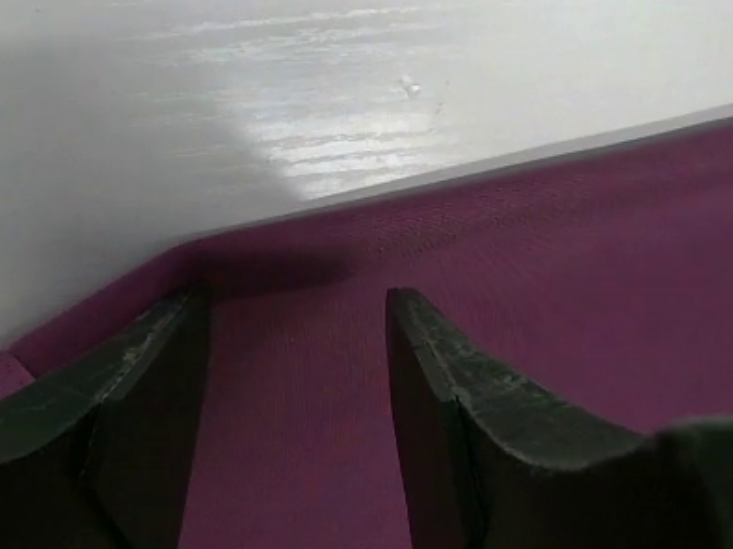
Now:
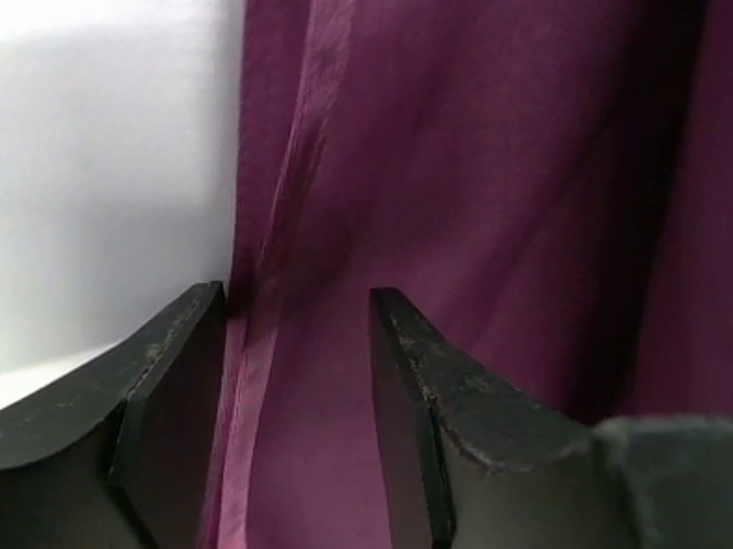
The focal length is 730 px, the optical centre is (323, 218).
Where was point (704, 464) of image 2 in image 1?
on the gripper
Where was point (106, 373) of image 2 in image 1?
on the gripper
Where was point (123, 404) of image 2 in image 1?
on the gripper
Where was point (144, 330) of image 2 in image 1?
on the gripper
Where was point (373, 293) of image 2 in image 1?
on the gripper
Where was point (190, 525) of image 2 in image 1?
on the gripper
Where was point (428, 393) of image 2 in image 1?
on the gripper
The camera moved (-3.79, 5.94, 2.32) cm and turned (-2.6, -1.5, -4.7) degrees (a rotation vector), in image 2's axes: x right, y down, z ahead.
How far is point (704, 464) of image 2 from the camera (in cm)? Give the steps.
In image 1: it moves with the camera, so can't triangulate
Depth by eye ≈ 3.2 cm
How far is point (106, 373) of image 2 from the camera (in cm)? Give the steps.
In image 1: it moves with the camera, so can't triangulate
Depth by eye ≈ 9.6 cm
